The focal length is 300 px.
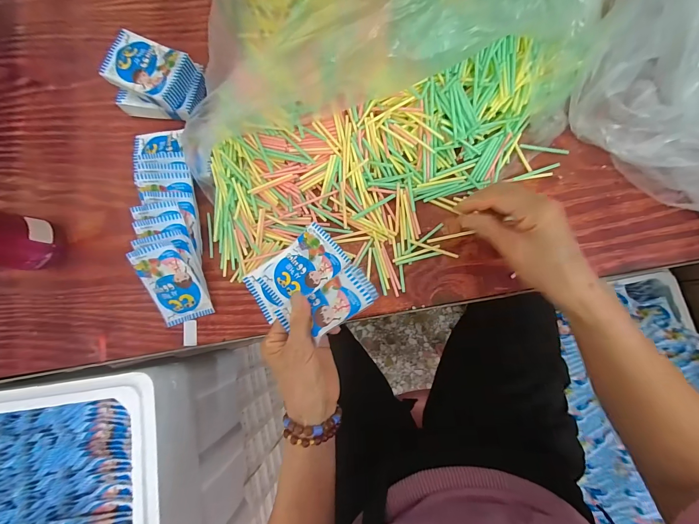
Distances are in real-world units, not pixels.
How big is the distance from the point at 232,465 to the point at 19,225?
0.461 metres

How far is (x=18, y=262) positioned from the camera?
1.227ft

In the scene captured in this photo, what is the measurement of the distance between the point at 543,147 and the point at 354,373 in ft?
1.411

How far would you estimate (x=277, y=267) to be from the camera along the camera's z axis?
38.1 cm

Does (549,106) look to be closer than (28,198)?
Yes

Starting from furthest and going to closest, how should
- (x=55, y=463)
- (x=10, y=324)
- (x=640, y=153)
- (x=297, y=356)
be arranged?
(x=55, y=463) > (x=10, y=324) > (x=640, y=153) > (x=297, y=356)

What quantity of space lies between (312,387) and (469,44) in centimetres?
35.2

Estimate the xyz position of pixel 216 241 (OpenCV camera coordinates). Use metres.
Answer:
(-0.175, -0.027, 0.398)

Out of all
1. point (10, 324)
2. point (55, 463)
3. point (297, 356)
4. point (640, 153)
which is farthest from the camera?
point (55, 463)

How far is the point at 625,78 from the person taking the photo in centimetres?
30.3

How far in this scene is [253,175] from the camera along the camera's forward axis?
0.388 m

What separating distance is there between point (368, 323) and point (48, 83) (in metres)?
0.880

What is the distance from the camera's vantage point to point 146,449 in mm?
355

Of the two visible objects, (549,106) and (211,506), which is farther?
(211,506)

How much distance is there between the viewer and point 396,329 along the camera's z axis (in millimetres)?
974

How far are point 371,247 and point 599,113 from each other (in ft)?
0.917

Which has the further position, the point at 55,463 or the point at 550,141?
the point at 55,463

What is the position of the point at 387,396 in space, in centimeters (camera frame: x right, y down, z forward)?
(6.6, 23.2, 52.0)

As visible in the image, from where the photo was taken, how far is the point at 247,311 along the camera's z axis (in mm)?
386

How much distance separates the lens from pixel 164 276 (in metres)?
0.365

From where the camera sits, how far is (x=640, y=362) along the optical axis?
261 millimetres

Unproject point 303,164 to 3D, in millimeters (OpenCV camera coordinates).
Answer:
(-58, -123, 383)

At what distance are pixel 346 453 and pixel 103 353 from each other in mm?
367
